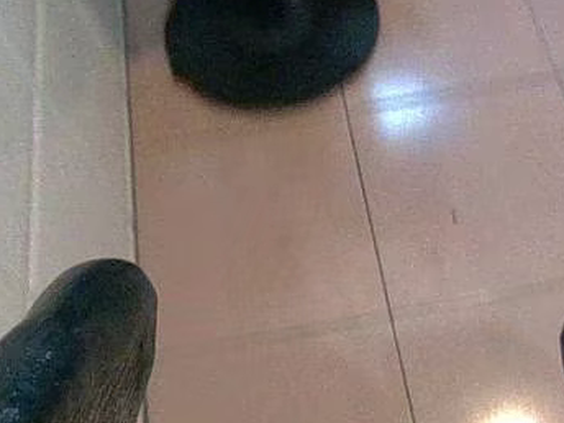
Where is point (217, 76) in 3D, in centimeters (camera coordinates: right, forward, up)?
(-8.6, 93.6, 18.1)

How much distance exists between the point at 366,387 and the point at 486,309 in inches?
6.55

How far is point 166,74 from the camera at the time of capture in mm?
971

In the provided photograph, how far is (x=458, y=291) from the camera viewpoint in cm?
77.4

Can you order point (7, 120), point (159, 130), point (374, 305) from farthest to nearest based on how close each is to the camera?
point (159, 130) > point (374, 305) > point (7, 120)

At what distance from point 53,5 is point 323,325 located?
434mm

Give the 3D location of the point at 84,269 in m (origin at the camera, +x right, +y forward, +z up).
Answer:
(-0.026, 0.090, -0.008)

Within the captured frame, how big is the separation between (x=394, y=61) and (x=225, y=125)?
0.247m

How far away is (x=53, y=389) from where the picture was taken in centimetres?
6.6

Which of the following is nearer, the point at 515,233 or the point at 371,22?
the point at 515,233

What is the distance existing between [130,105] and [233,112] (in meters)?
0.141

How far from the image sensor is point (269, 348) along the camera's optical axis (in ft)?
2.536

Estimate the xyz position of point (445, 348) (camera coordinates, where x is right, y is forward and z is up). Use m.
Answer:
(0.185, 0.745, -0.155)

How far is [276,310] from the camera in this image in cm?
79.3

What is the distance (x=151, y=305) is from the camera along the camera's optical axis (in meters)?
0.102

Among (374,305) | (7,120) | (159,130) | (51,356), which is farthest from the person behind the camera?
(159,130)

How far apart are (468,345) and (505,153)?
0.259 metres

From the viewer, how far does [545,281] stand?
2.506 feet

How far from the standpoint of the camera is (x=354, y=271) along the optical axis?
2.637 feet

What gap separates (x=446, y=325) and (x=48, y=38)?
50.6cm

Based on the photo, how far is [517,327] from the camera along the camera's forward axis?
744 millimetres

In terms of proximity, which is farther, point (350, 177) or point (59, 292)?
point (350, 177)
